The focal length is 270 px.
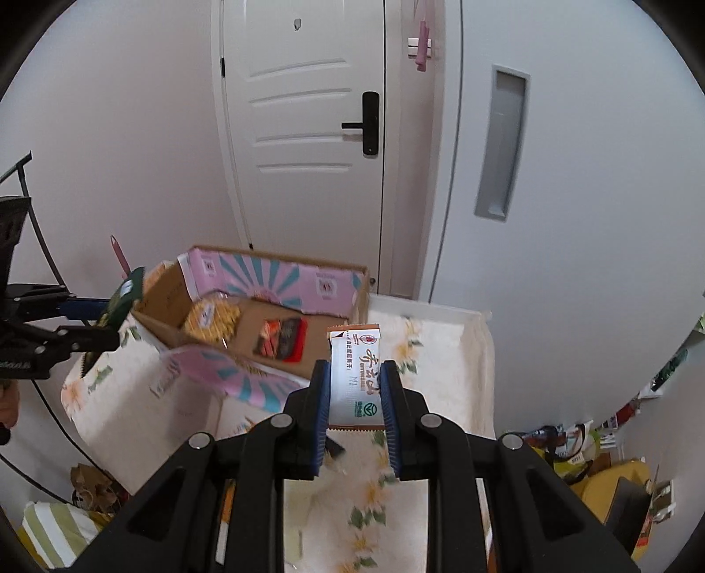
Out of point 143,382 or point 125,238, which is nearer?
point 143,382

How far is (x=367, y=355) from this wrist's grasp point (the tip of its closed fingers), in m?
0.012

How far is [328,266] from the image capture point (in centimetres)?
35.4

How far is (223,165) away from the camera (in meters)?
1.134

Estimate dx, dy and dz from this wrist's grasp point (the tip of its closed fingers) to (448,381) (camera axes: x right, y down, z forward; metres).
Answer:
(0.125, 0.068, 0.201)

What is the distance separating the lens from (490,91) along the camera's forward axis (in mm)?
202

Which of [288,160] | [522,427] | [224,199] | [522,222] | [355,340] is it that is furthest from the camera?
[224,199]

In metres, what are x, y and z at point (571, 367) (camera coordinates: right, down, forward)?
(0.480, 0.145, 0.438)

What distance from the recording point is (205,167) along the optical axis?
3.371ft

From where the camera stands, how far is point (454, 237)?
1.112 feet

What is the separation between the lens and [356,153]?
100.2cm

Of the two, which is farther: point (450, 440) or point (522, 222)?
point (522, 222)

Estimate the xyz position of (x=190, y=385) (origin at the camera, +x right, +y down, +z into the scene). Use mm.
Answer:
(-208, 108, 290)

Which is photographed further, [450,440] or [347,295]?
[347,295]

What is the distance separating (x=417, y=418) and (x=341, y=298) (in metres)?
0.306

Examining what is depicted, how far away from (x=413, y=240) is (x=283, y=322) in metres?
0.961

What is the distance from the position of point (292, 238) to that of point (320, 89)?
2.536 feet

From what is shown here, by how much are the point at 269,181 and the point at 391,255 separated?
2.310 feet

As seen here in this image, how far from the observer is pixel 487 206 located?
0.976 feet

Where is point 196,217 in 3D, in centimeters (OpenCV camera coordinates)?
(-73.5, -39.6, 107.5)

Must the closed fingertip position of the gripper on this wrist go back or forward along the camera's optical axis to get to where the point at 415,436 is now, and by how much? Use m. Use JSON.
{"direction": "back", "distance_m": 0.056}

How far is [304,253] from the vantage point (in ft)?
4.666

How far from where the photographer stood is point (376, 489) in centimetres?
23.1

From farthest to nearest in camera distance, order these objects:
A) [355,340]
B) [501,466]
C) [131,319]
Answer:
[131,319], [355,340], [501,466]

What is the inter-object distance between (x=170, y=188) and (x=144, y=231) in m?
0.216

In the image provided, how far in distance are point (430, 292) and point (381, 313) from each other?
83mm

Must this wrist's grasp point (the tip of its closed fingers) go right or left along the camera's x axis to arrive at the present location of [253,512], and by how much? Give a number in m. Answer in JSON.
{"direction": "left", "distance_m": 0.023}
